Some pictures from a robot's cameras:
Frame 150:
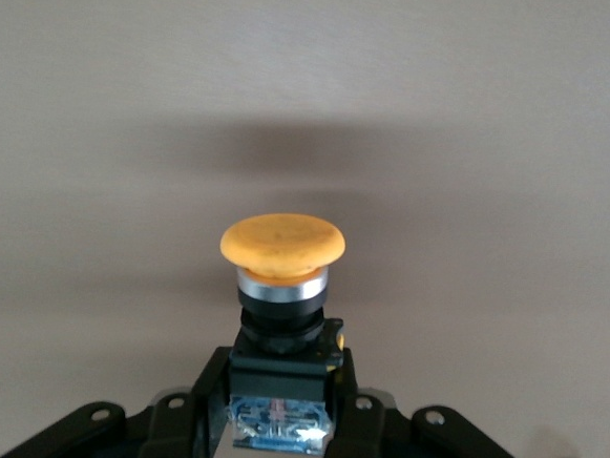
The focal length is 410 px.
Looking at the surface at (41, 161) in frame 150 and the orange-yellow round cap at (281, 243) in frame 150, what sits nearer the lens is the orange-yellow round cap at (281, 243) in frame 150.
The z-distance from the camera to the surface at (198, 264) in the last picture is 26.7 cm.
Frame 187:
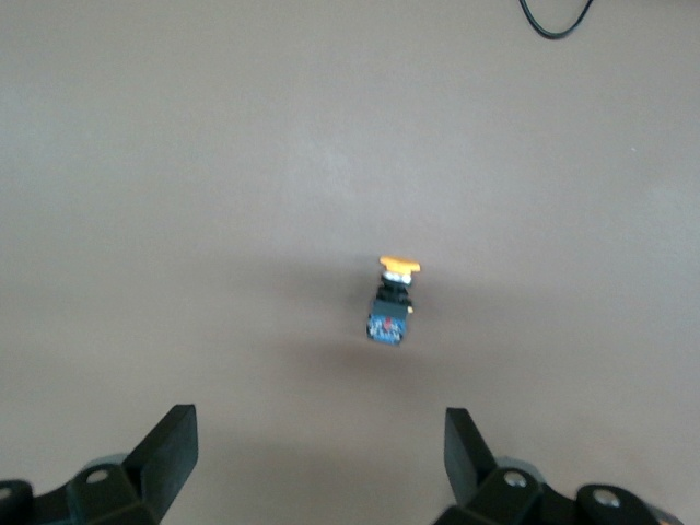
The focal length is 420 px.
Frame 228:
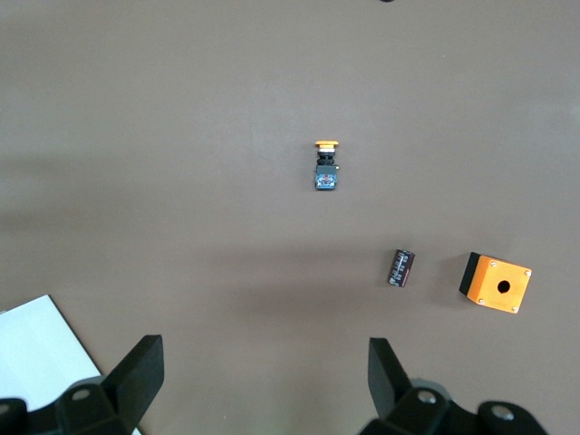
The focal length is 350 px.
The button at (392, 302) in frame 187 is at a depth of 40.1 cm.
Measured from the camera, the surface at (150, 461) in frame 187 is 11.6 cm away.
